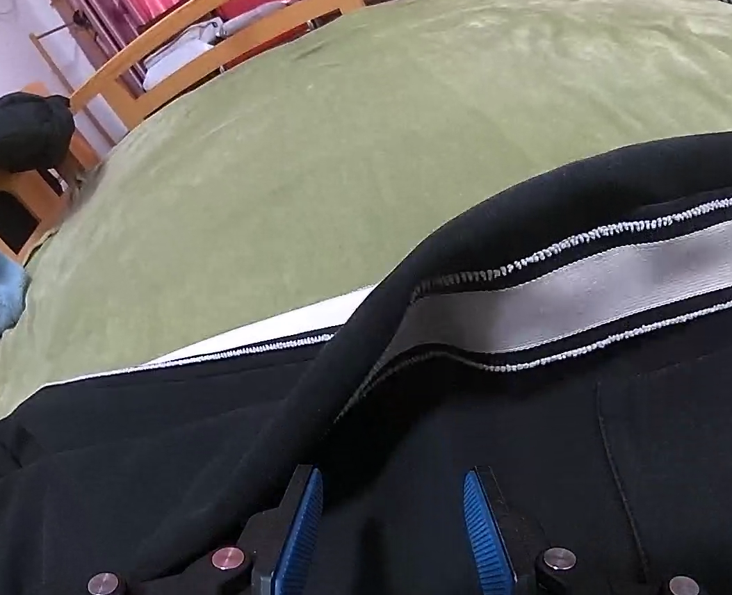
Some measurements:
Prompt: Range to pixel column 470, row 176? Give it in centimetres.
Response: 29.8 centimetres

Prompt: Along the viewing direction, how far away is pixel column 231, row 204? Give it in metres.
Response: 0.428 metres

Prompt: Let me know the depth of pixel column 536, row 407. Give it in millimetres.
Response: 153 millimetres

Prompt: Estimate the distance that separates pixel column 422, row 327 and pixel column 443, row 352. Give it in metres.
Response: 0.018 metres

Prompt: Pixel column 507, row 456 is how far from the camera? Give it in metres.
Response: 0.145 metres

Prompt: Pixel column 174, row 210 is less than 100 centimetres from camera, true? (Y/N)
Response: Y

